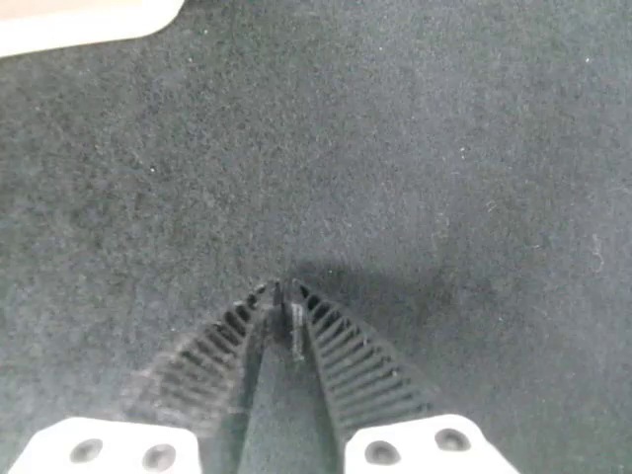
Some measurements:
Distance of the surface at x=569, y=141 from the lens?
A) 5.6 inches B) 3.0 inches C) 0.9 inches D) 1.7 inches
A)
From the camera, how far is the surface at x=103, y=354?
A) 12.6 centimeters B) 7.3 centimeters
A)
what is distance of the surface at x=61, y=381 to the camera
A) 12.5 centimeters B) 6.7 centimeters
A)
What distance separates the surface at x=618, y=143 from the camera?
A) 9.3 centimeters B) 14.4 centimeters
B)
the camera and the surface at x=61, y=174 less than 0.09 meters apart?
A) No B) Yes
A)
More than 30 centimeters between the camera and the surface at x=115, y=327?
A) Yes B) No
B)
